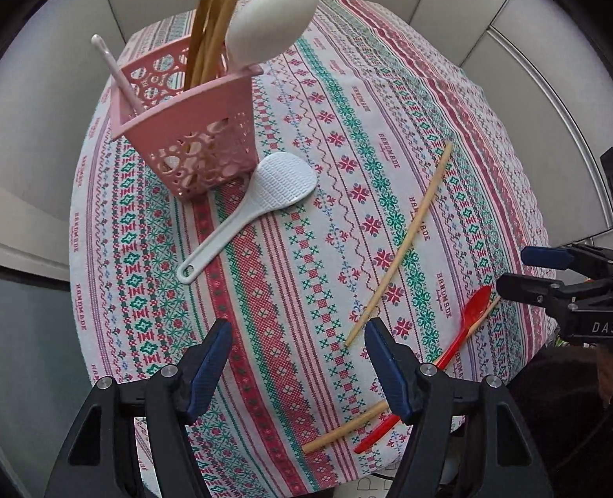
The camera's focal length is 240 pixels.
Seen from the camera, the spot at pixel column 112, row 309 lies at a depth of 14 centimeters.
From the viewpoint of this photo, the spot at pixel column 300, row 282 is 17 centimeters away.
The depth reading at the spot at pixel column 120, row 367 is 13 centimeters.
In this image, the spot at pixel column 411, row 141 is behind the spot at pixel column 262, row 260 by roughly 4 centimeters.
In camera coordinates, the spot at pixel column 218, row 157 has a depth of 14 centimeters.
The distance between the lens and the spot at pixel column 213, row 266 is 17 centimeters.
